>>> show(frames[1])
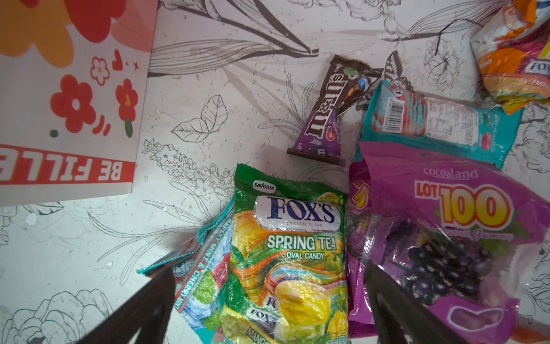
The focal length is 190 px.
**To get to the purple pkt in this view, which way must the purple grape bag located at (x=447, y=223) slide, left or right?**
left

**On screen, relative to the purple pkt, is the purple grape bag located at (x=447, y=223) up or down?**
down

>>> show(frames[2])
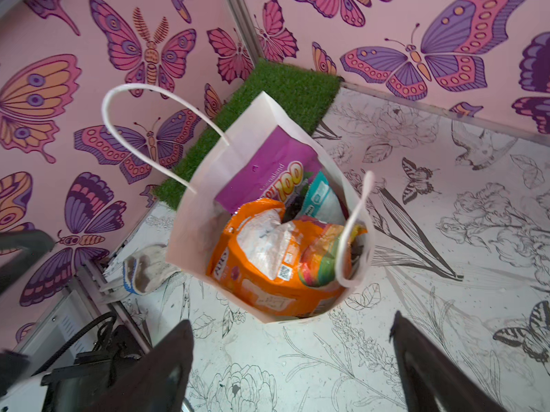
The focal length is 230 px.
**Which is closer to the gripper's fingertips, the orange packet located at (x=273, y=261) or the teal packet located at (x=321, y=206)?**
orange packet

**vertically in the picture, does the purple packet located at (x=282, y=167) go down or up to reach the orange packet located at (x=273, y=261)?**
down

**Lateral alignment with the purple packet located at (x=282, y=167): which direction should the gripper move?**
left

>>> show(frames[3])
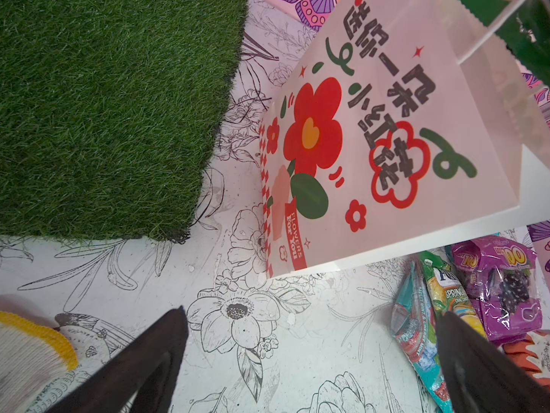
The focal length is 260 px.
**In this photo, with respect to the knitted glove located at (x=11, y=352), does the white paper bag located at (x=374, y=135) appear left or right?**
right

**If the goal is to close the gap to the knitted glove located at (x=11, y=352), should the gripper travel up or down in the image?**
down

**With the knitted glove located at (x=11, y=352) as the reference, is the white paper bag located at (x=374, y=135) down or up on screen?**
up

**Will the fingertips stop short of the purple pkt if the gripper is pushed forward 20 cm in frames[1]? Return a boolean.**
False

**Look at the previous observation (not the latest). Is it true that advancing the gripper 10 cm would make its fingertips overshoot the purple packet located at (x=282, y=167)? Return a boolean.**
False

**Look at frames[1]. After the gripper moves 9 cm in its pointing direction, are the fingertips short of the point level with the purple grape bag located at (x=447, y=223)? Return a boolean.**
False

